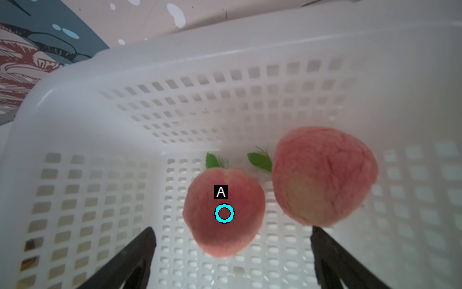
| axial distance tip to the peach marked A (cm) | 0.9 |
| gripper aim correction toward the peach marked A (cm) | 0.5 left, 0.7 up |
